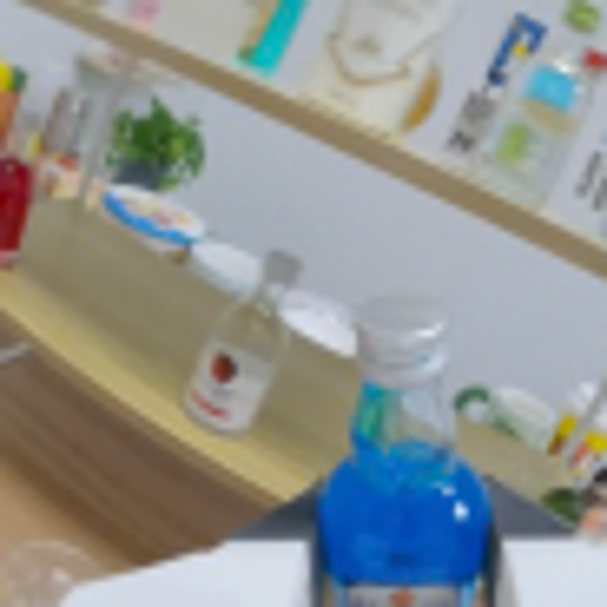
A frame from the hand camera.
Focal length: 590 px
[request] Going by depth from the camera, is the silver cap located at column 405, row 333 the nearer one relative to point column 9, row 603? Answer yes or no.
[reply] Yes
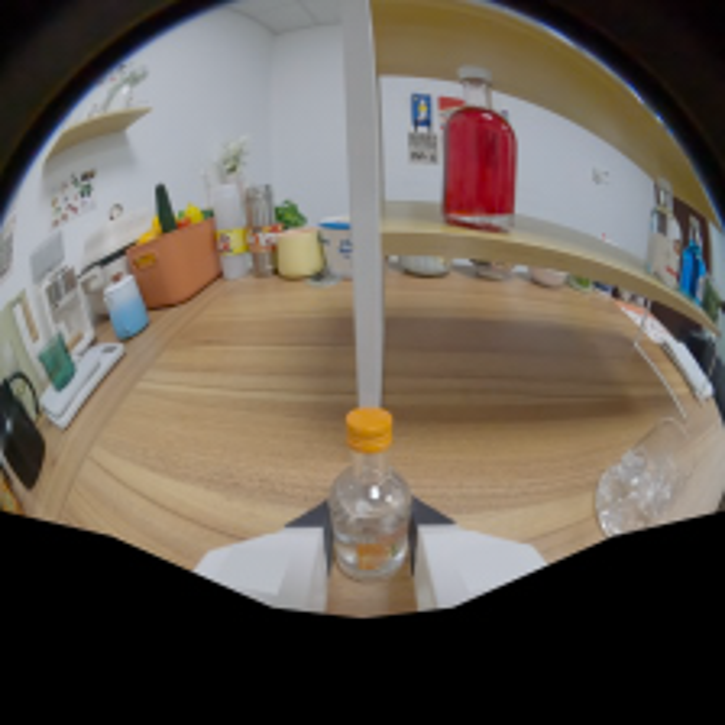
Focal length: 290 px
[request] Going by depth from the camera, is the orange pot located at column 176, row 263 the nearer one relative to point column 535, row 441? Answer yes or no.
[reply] No
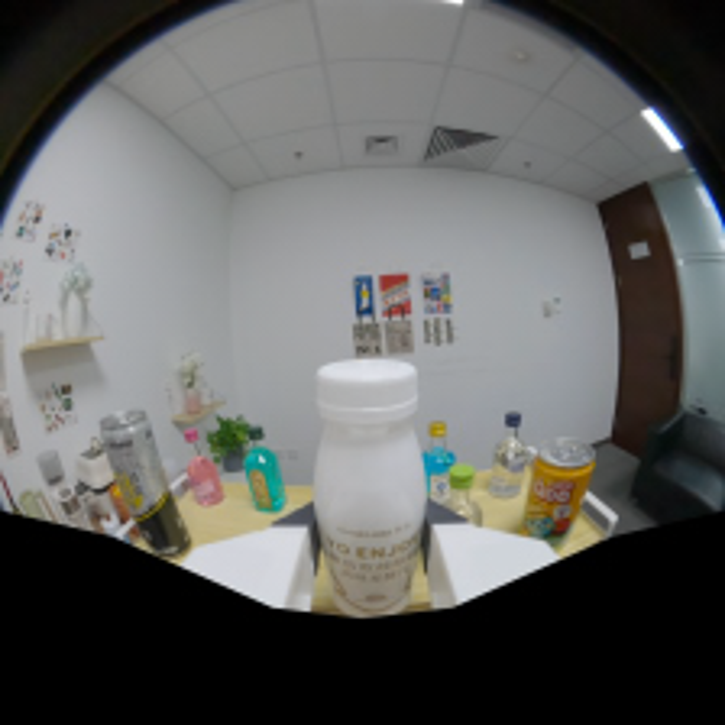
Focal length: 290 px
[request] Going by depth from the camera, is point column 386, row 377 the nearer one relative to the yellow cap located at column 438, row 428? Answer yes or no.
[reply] Yes
